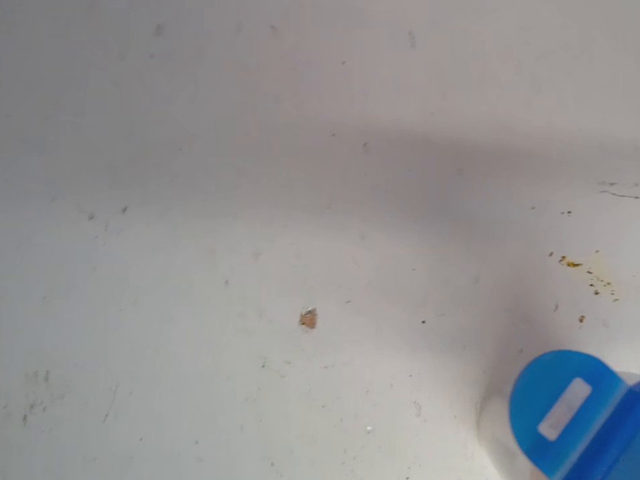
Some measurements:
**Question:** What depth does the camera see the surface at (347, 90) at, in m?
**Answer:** 0.28 meters

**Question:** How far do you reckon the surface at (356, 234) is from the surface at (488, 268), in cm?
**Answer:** 8 centimeters

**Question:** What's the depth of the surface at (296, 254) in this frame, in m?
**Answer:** 0.27 meters

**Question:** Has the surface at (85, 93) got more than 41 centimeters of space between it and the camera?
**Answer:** No

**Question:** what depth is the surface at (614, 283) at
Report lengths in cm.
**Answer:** 24 centimeters

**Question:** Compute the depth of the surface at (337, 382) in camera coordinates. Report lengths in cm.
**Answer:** 25 centimeters

